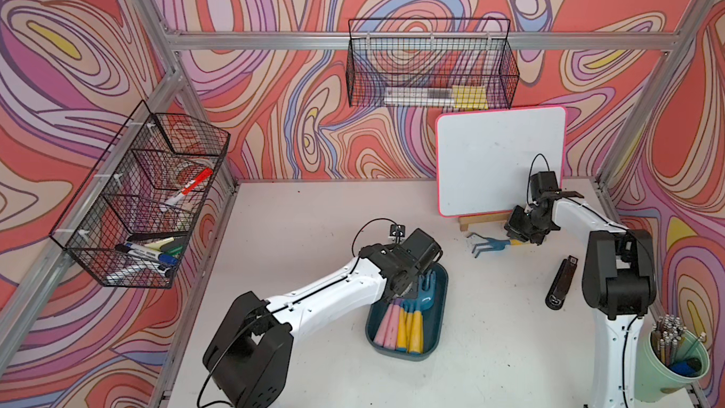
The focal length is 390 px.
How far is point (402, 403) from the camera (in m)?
0.814
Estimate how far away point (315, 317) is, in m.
0.498
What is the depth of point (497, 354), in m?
0.882
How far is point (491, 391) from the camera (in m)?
0.833
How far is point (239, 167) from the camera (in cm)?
122.3
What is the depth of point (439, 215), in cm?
107.0
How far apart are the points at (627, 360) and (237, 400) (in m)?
0.586
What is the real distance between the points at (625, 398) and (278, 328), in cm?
57.0
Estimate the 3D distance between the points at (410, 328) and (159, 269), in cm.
50.7
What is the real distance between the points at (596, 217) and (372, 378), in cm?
56.1
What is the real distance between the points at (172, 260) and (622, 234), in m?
0.768
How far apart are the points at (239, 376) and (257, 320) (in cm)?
6.9
